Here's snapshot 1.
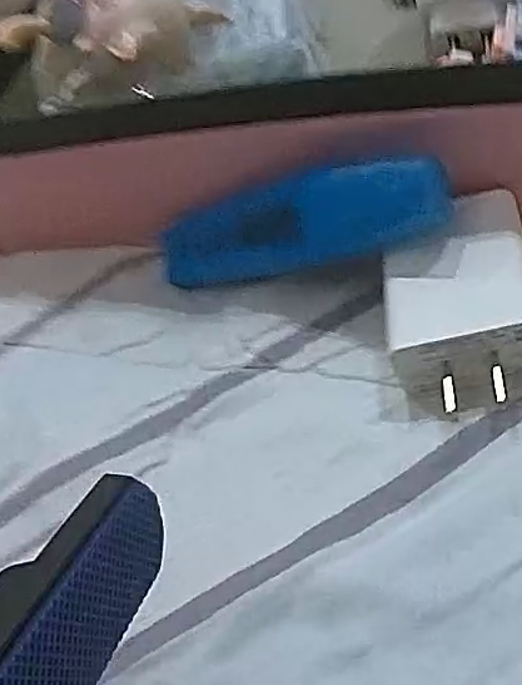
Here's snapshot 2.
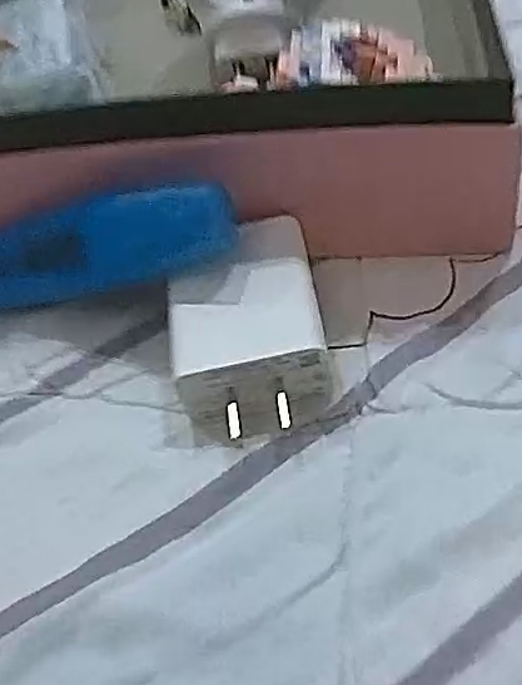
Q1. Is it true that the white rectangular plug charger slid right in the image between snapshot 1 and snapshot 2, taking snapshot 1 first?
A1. no

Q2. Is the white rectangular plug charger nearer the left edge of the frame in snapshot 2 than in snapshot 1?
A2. yes

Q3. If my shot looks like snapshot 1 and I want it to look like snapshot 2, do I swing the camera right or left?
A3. right

